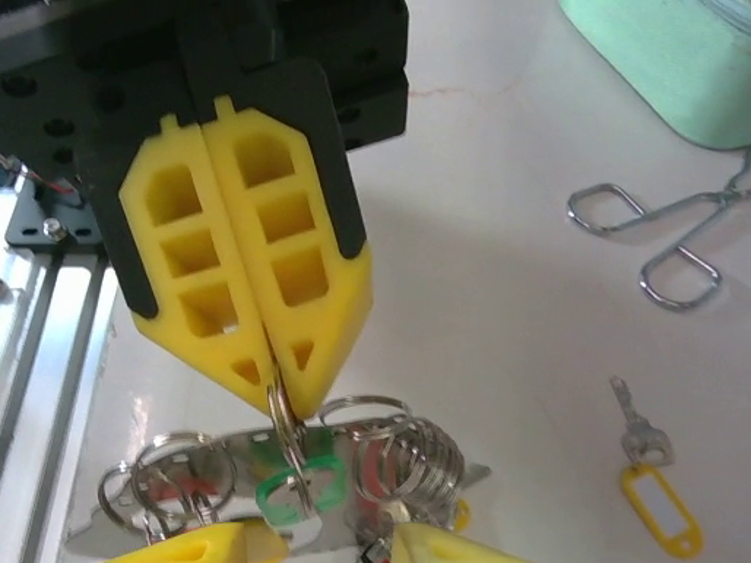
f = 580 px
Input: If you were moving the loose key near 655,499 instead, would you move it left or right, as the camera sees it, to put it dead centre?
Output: Left
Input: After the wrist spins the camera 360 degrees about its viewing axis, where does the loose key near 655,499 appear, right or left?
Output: Right
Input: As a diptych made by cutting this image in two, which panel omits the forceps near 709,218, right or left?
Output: Left
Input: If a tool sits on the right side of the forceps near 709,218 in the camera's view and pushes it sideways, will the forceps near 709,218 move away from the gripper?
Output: No
